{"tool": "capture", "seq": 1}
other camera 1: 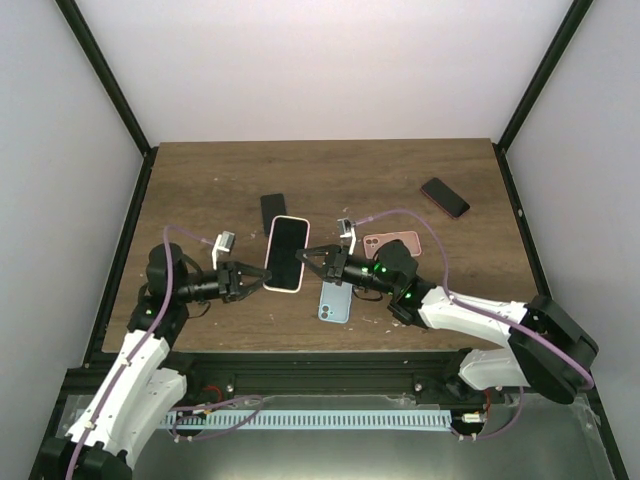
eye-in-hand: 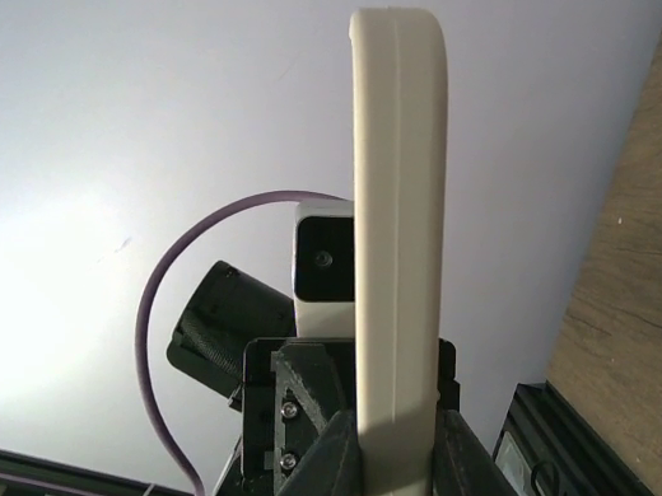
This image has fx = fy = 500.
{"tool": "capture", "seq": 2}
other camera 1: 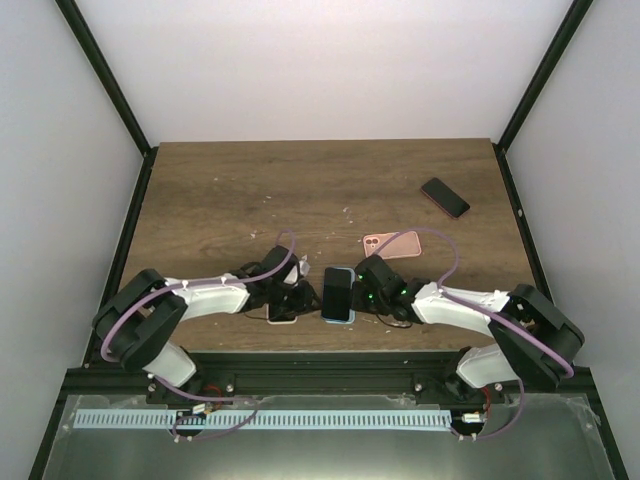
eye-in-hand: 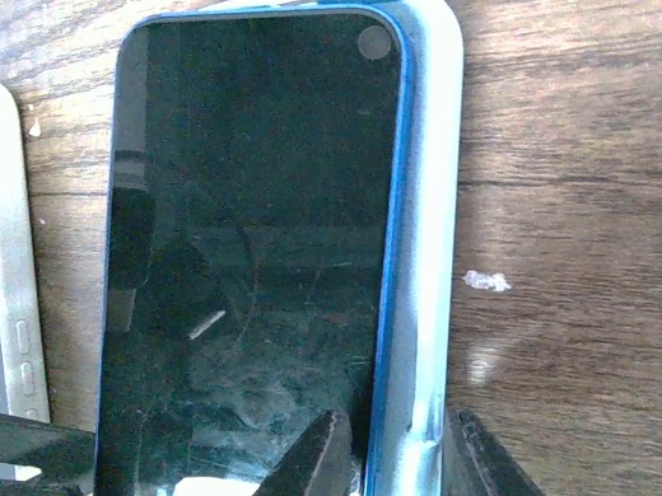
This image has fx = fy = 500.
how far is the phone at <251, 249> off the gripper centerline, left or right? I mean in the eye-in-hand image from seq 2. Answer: Left 3.1 centimetres.
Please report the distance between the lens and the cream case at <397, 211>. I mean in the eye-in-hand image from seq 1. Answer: 6.8 centimetres.
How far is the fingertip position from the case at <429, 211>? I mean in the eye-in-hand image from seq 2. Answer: 4.4 centimetres.
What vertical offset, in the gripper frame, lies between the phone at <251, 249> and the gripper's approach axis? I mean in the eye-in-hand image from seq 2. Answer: Up 3.0 centimetres.
